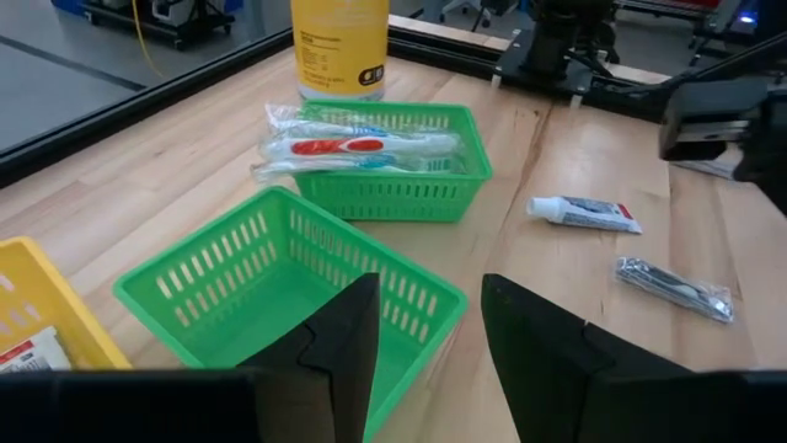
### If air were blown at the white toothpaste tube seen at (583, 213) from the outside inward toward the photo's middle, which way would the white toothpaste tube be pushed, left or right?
left

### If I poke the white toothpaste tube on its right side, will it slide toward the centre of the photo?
yes

